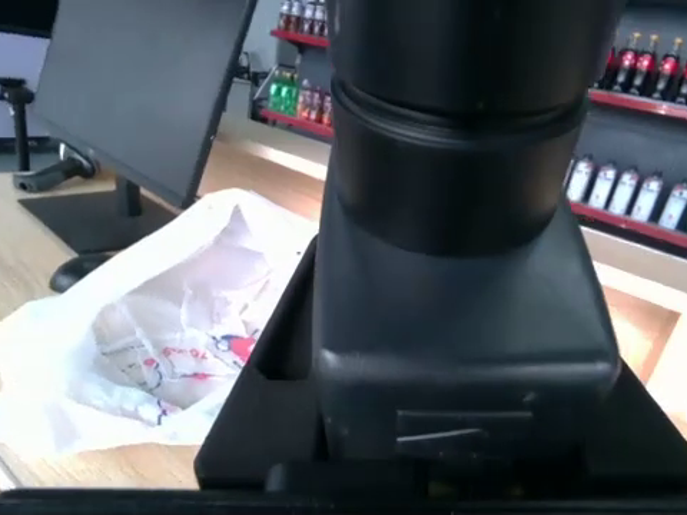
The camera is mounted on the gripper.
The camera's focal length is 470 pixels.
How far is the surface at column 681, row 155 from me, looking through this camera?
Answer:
around 66 in
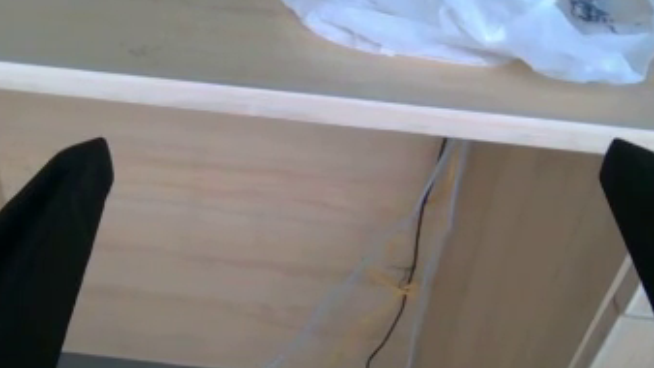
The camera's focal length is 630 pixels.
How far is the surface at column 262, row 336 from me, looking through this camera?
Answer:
around 45 in
